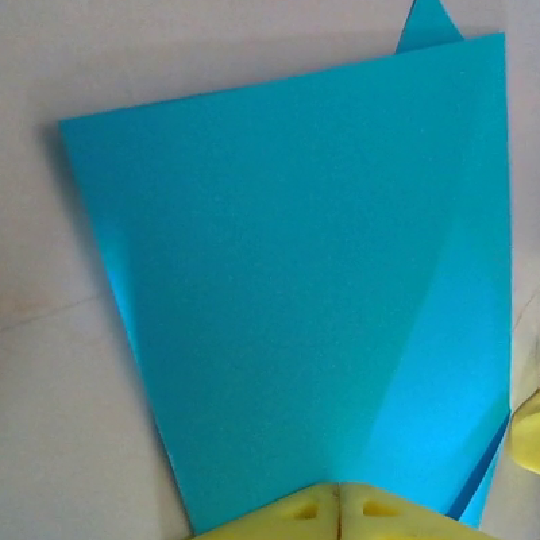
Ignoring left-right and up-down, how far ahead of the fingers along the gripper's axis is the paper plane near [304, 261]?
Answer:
0.6 cm forward.
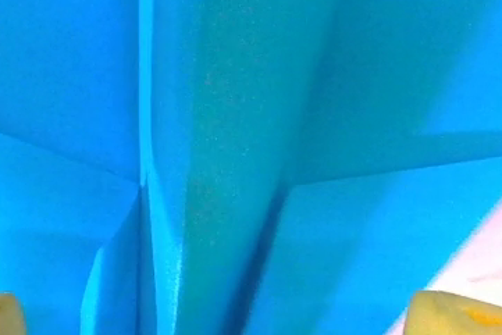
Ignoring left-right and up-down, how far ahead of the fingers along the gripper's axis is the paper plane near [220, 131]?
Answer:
3.1 cm forward.
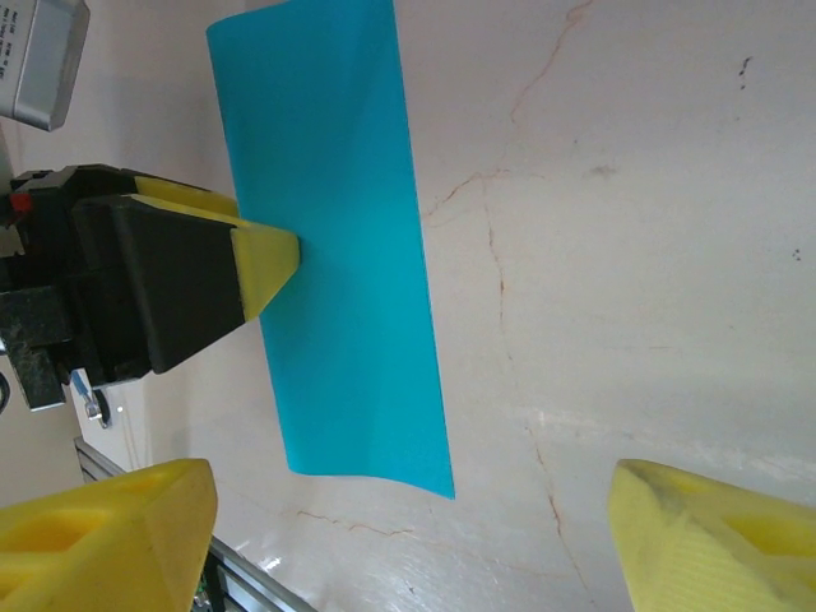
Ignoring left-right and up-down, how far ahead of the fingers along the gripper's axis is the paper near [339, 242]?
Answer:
12.6 cm forward.
